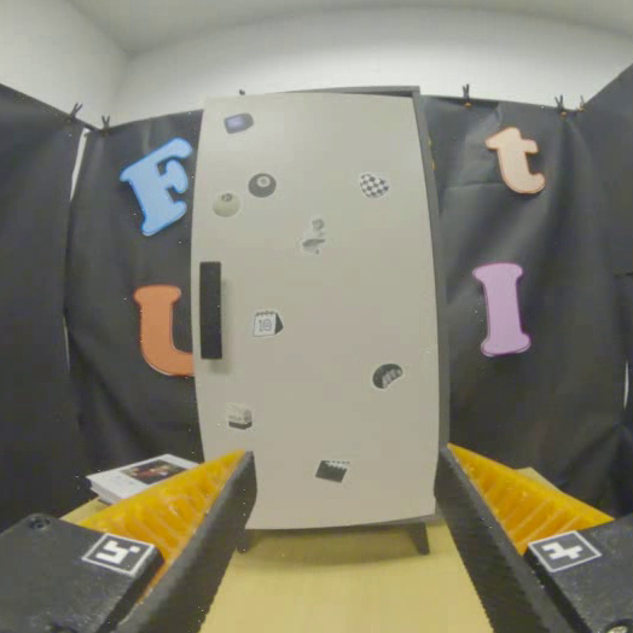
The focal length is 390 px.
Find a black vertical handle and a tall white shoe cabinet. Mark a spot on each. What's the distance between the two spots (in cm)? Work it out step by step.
Black vertical handle: at (210, 311), depth ~ 43.1 cm
Tall white shoe cabinet: at (323, 308), depth ~ 43.8 cm
Gap in the image plane ~ 12.9 cm
Depth gap = 43.8 - 43.1 = 0.7 cm
Distance = sqrt(gap in the image plane**2 + depth gap**2) = sqrt(12.9**2 + 0.7**2) = 12.9 cm
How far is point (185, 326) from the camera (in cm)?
85.0
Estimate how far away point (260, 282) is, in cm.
43.7
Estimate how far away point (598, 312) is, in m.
0.821
